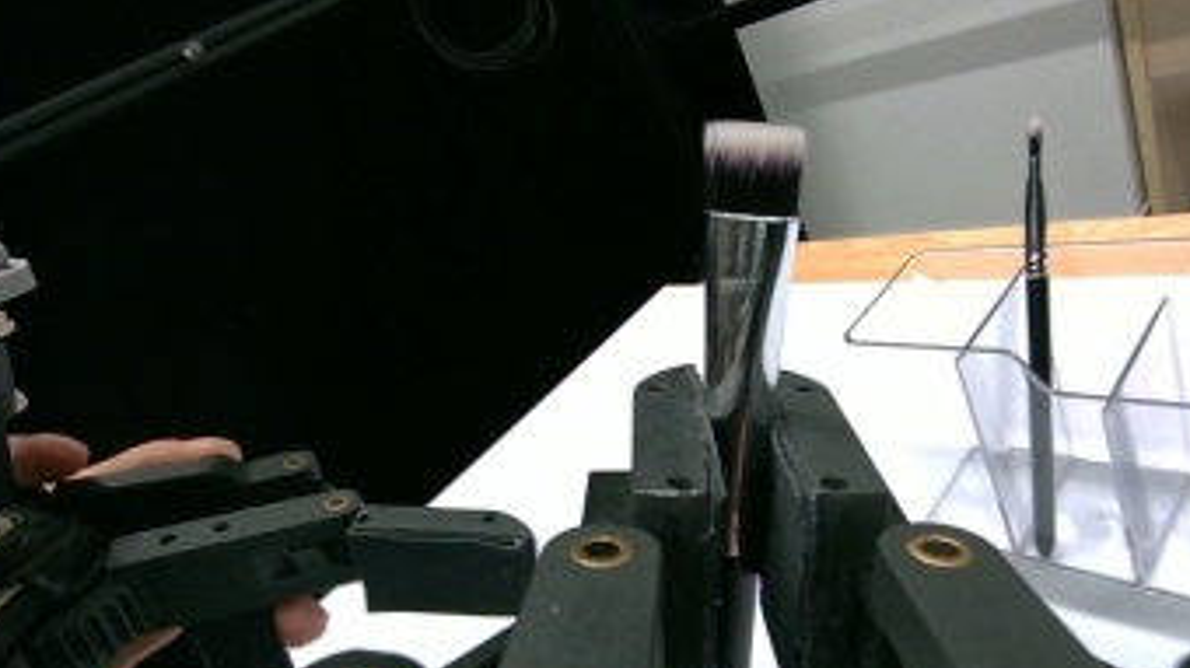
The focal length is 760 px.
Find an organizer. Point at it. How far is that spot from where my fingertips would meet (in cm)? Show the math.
Where the fingertips would meet: pixel (719, 427), depth ≈ 11.2 cm
Organizer: pixel (1188, 456), depth ≈ 20.8 cm
Ahead = object depth − fingertip depth = 20.8 − 11.2 = 9.6 cm
Right of the fingertips ≈ 13.7 cm
Down from the fingertips ≈ 1.4 cm
Straight-line distance = √(ahead² + right² + down²) = √(9.6² + 13.7² + 1.4²) = 16.8 cm
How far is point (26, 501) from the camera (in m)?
0.171
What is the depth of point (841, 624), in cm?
8.0
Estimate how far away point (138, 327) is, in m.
1.068
